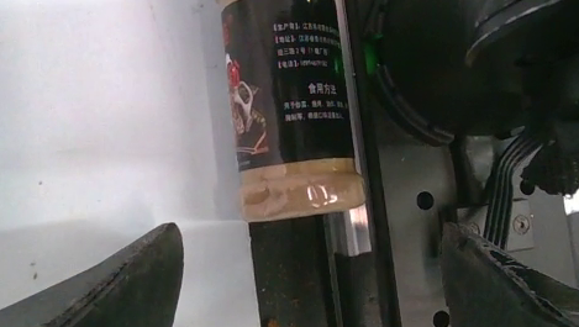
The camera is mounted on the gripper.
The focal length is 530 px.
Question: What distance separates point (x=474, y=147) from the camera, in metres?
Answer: 0.178

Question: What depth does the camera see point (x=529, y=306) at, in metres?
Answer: 0.085

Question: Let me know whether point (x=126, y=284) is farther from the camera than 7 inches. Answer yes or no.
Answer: No.

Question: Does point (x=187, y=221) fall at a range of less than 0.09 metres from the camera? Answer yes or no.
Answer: No.

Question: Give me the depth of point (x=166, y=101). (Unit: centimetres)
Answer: 17.5

